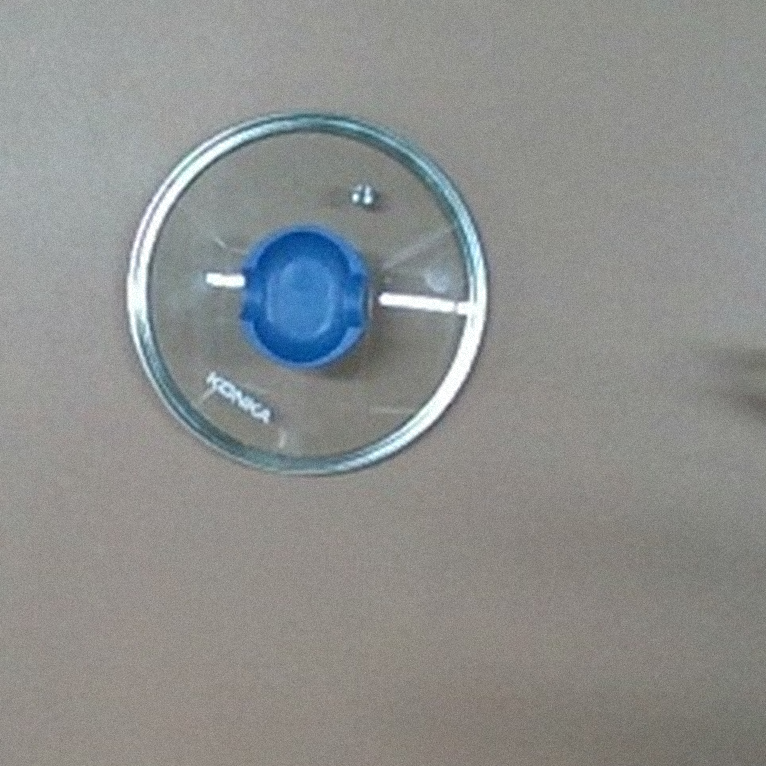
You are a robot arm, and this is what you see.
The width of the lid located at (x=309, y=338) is 6.8 inches.
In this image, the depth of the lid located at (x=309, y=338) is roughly 21.5 inches.
